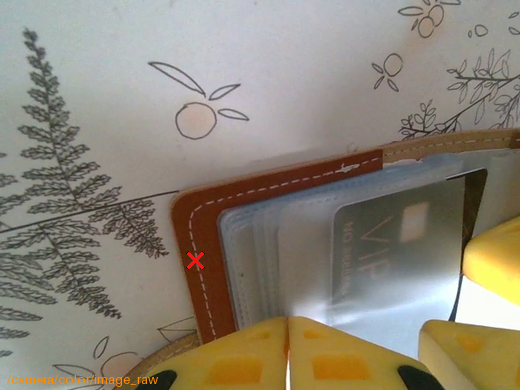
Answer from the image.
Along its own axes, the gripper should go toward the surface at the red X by 2.2 centimeters to the left and 2.5 centimeters up.
